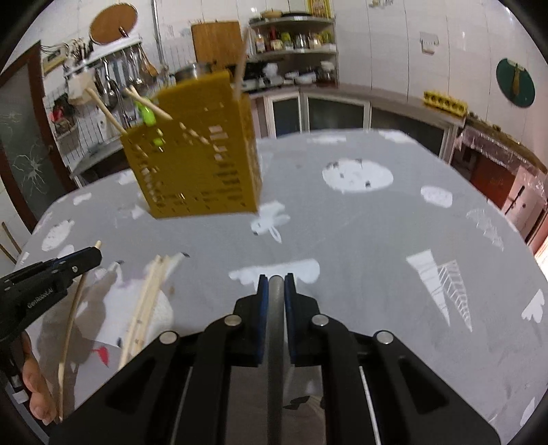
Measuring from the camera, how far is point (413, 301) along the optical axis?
5.67 inches

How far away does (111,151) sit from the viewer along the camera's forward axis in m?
0.747

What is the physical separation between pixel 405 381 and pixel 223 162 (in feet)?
0.744

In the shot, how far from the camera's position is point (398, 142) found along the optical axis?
387 millimetres

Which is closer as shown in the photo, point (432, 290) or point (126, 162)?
point (432, 290)

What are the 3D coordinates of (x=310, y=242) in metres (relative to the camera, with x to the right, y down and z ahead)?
(0.036, 0.018, 0.208)

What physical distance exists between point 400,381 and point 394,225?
20.3 cm

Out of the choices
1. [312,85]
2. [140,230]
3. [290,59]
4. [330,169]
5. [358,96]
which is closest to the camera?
[140,230]

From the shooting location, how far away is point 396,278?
164 mm

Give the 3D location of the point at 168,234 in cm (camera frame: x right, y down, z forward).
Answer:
(-13.2, 1.2, 24.0)

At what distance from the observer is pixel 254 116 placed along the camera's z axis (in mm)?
1260

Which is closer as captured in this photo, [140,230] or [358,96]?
[140,230]

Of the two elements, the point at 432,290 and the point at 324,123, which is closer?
the point at 432,290

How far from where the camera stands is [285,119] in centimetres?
137.5

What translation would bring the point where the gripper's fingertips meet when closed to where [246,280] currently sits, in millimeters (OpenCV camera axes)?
(-27, 13, 54)

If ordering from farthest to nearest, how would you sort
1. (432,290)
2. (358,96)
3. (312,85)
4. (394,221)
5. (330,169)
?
(312,85) → (358,96) → (330,169) → (394,221) → (432,290)

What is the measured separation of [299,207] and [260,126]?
4.172 feet

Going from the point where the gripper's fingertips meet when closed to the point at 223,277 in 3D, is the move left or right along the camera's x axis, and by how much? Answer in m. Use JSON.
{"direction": "left", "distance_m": 0.048}

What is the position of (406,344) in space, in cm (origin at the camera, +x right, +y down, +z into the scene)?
(10.1, 9.2, 11.9)

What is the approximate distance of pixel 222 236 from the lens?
228mm

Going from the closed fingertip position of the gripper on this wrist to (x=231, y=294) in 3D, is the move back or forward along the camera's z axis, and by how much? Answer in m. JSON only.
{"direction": "forward", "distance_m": 0.045}

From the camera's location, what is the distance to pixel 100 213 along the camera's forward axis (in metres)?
0.300

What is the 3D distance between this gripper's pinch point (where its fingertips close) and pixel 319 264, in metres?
0.072

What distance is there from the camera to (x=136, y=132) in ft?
0.602

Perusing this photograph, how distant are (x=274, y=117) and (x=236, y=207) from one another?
4.179ft

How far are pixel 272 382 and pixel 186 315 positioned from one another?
0.102 metres

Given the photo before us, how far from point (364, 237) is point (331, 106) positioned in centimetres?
132.5
